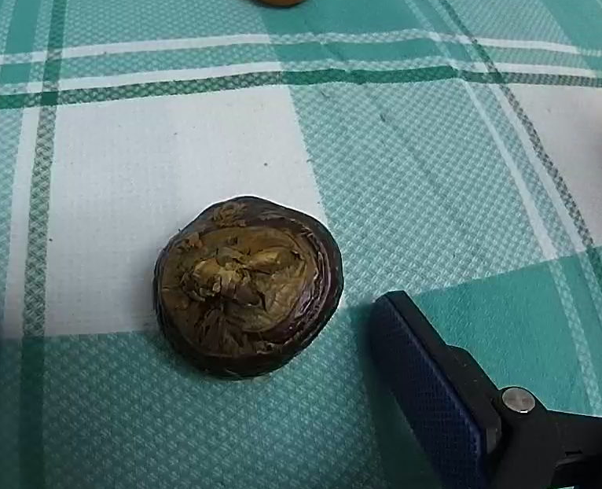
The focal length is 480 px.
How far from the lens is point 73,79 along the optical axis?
0.459 ft

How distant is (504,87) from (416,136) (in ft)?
0.189

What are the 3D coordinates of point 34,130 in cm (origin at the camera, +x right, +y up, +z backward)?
(-8.0, 3.4, -12.8)

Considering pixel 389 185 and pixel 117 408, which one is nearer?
pixel 117 408

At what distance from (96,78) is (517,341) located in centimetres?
15.4

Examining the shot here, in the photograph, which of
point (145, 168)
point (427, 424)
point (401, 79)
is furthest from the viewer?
point (401, 79)

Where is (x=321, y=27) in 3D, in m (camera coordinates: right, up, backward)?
(0.011, 0.082, -0.174)

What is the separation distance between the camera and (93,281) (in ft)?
0.368

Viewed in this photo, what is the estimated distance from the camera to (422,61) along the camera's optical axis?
6.86 inches

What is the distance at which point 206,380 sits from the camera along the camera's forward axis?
0.108m

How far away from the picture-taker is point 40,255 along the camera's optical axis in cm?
11.2

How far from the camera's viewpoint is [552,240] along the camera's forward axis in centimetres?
14.7

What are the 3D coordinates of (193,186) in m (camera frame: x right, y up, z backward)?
(-0.029, 0.016, -0.131)

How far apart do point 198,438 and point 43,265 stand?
0.058m

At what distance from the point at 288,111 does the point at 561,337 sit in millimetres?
112

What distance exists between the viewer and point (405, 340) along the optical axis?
0.104 meters

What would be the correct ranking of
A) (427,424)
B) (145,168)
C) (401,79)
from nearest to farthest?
(427,424) → (145,168) → (401,79)

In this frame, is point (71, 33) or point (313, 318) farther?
point (71, 33)

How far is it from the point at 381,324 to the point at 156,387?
0.054 meters

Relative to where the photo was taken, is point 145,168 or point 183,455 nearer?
point 183,455

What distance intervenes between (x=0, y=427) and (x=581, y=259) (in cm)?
17.5

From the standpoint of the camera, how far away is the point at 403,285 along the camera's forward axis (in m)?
0.129

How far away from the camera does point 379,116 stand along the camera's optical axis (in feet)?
0.512
